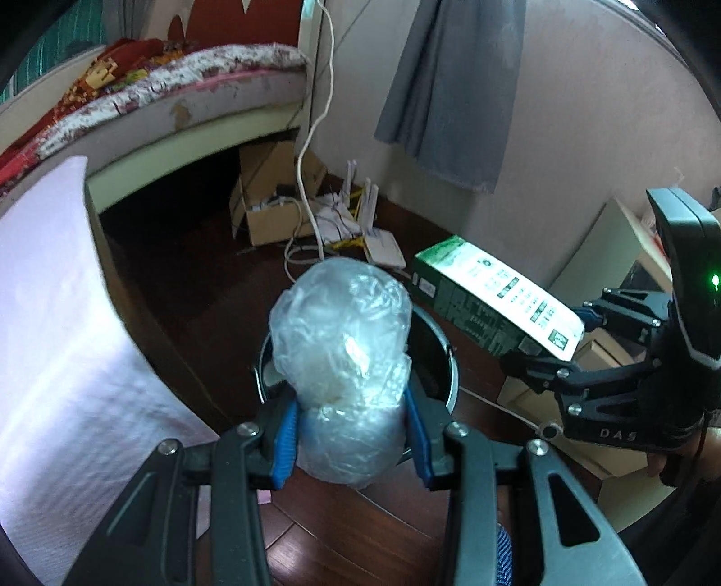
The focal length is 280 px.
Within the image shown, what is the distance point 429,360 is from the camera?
37.0cm

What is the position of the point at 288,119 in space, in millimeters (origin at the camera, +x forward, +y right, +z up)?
(731, -210, 613)

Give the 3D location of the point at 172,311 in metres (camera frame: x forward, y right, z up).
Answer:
(0.592, -0.455, -0.009)

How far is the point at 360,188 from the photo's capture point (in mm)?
880

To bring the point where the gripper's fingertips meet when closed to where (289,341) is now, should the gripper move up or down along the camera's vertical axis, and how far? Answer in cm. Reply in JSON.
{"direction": "up", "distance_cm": 2.3}

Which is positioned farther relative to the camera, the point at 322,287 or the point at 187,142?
the point at 187,142

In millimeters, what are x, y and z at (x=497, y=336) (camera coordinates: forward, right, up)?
(160, 94, -18)

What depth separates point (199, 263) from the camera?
698 mm

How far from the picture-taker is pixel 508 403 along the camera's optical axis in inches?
20.25

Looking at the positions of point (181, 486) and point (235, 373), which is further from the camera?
point (235, 373)

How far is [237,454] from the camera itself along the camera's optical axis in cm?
6.2

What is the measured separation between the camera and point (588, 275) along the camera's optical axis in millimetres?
396

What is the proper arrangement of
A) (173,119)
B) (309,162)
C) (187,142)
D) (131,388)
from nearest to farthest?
(131,388) → (173,119) → (187,142) → (309,162)

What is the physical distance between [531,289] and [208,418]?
0.47m

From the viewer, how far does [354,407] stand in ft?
0.29

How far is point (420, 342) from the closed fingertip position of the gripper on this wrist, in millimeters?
268

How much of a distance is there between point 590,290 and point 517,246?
33.3cm

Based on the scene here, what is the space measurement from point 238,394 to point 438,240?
0.70 metres

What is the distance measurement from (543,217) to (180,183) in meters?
1.15

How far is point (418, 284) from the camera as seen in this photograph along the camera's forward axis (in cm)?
20.0

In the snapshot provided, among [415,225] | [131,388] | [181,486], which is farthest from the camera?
[415,225]

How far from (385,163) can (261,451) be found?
872 millimetres

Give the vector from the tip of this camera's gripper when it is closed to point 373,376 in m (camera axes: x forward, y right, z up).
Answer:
(-0.039, 0.007, 0.011)

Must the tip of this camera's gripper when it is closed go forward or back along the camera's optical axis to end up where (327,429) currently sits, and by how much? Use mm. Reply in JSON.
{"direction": "back", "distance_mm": 44}

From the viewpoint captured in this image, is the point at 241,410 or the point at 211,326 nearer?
the point at 241,410

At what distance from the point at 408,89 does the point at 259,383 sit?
60.7cm

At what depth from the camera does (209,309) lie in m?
0.61
